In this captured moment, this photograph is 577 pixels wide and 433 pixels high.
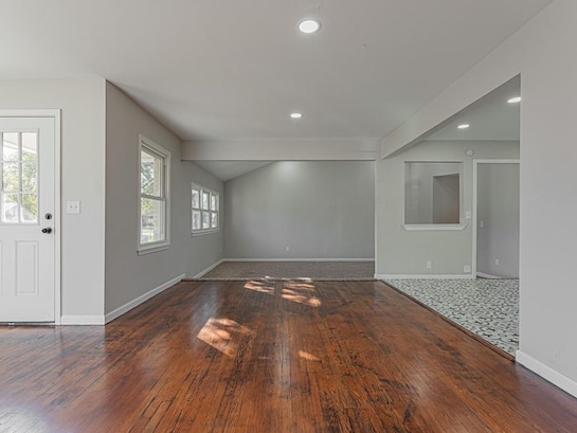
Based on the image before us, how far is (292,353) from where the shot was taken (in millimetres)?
2576

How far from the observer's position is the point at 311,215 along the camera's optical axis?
9.90m

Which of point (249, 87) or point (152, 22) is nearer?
point (152, 22)

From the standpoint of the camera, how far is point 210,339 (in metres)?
2.89

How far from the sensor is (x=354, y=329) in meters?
3.16

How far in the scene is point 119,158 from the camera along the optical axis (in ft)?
11.8

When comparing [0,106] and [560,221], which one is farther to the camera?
[0,106]

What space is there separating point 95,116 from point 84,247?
4.17ft

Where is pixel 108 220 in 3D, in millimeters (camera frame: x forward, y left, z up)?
(3363, 1794, -43)

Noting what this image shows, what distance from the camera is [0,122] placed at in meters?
3.29

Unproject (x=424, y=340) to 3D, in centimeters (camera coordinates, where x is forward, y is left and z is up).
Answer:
(289, -115, -105)

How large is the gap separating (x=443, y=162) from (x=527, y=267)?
407 cm

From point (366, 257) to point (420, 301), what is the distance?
220 inches

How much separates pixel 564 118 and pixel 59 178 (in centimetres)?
406

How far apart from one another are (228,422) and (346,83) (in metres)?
3.02

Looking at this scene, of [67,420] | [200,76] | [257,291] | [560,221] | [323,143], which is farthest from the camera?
[323,143]

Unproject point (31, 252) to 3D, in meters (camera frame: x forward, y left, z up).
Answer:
(3.25, 2.49, -0.35)

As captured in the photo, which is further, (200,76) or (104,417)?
(200,76)

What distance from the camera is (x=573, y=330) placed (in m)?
1.96

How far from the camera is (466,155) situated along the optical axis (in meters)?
6.00

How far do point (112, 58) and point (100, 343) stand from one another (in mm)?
2381

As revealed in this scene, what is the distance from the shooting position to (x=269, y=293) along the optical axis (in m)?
4.76

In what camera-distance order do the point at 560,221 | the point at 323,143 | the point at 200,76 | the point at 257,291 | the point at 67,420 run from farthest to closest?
the point at 323,143
the point at 257,291
the point at 200,76
the point at 560,221
the point at 67,420
